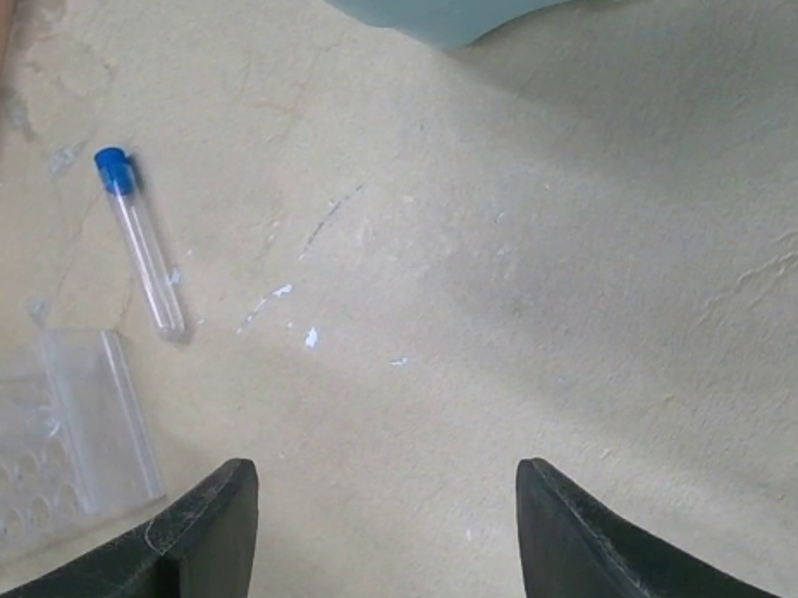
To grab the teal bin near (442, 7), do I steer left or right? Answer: right
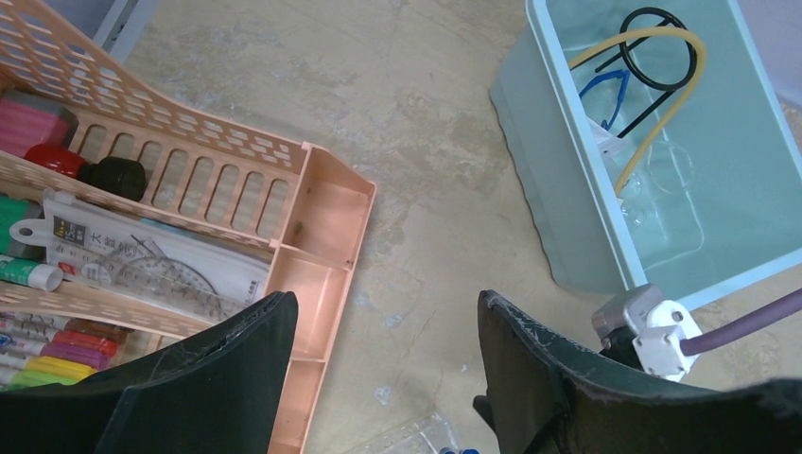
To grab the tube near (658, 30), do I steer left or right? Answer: right
